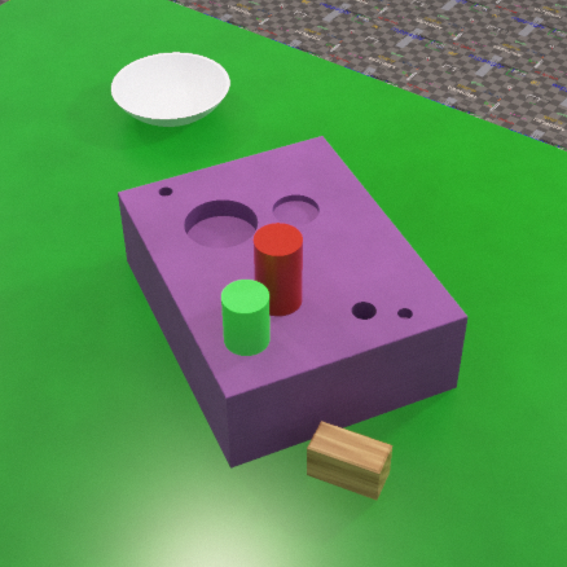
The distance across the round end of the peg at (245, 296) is 0.03 meters.
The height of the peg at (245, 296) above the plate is 0.04 meters.
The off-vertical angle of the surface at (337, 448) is 89°.
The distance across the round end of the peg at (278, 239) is 0.03 meters.
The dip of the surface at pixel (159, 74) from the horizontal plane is 46°.
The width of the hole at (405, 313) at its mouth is 0.01 meters.
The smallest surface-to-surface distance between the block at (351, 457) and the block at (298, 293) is 0.01 meters.
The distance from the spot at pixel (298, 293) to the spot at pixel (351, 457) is 0.11 meters.
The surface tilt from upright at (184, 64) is 34°.
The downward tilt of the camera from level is 44°.
